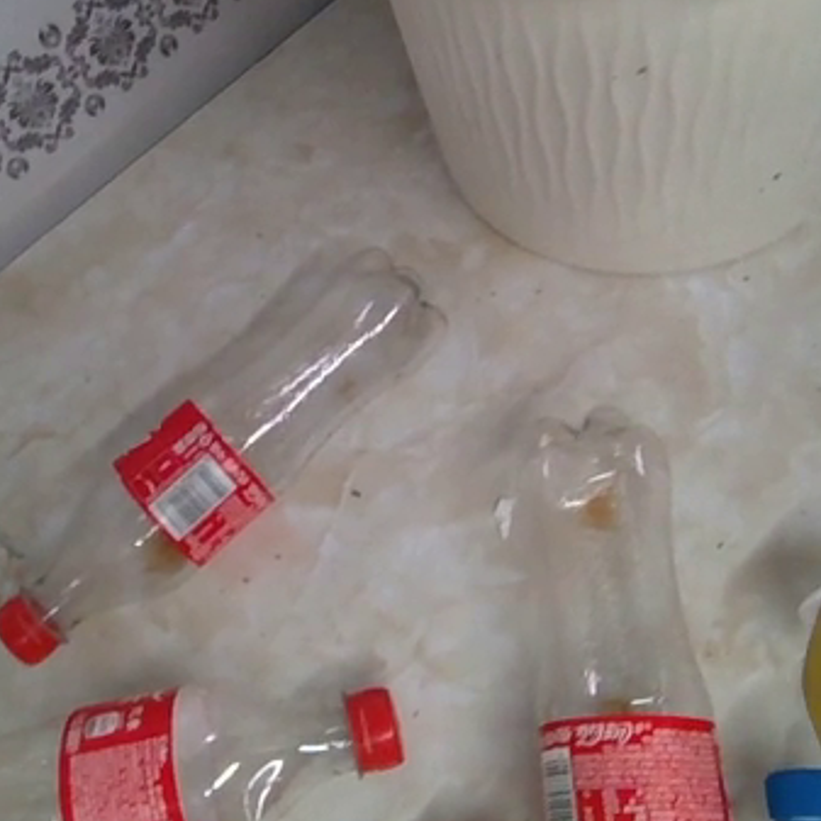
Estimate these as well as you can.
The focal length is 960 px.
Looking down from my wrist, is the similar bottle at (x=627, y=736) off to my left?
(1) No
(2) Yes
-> (1)
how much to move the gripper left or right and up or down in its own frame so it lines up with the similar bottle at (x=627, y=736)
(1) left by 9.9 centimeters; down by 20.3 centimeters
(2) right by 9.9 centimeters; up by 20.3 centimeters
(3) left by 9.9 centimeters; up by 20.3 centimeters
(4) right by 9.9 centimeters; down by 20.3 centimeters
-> (4)
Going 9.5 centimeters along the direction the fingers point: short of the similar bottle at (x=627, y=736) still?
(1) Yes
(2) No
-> (1)
